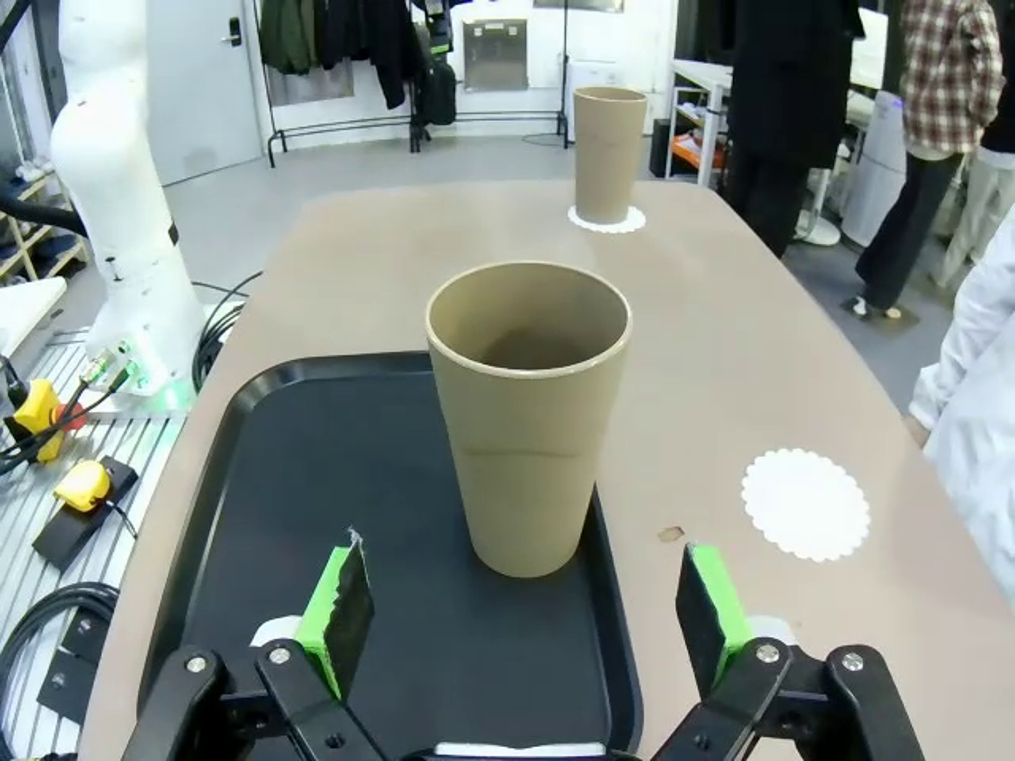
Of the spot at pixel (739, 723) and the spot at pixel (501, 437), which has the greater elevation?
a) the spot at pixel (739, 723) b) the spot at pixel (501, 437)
a) the spot at pixel (739, 723)
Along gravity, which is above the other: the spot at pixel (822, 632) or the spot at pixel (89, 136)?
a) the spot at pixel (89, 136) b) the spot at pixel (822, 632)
a) the spot at pixel (89, 136)
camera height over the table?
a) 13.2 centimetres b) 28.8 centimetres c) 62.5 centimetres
b) 28.8 centimetres
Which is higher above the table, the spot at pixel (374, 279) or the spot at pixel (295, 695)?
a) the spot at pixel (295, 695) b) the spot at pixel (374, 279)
a) the spot at pixel (295, 695)
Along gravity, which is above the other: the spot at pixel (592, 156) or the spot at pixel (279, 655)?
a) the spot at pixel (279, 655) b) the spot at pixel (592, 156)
a) the spot at pixel (279, 655)
